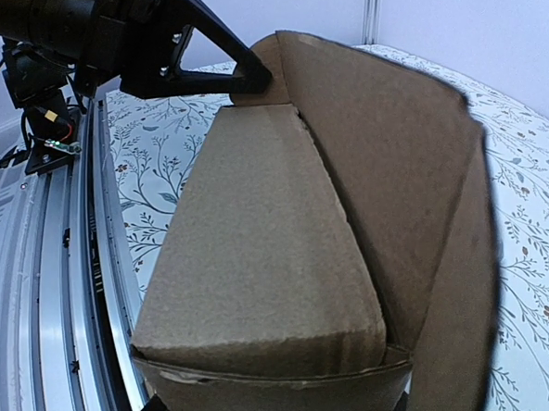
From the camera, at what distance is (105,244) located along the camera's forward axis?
233 mm

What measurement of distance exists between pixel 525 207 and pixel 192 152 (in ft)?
1.163

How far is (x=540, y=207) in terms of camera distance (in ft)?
0.813

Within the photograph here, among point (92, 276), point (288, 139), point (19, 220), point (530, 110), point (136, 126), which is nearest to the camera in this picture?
point (288, 139)

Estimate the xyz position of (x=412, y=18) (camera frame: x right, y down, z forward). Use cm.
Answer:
(34.4, -46.8, 64.5)

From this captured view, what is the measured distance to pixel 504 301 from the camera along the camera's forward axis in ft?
0.577

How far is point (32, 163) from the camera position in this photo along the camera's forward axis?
12.50 inches

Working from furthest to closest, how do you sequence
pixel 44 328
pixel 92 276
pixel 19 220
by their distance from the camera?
pixel 19 220
pixel 92 276
pixel 44 328

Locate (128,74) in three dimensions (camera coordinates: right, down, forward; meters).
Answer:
(-0.083, -0.075, 0.156)

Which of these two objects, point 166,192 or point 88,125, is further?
point 88,125

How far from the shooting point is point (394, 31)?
2.341 feet

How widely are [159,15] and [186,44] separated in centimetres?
3.1

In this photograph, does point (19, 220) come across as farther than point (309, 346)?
Yes

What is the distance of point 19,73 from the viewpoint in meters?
0.270

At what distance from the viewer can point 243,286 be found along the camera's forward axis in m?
0.063

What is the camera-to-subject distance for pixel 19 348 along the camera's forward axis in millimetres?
150

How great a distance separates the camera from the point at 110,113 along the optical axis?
1.421 feet

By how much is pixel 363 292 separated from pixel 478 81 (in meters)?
0.717

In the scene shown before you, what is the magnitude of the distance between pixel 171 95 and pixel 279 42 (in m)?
0.072

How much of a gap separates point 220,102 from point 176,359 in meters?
0.425

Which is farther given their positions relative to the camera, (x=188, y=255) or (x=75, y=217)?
(x=75, y=217)

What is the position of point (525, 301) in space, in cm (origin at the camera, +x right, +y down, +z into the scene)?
(18.3, 6.9, 17.3)

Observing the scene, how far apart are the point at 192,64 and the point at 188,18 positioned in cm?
51.3
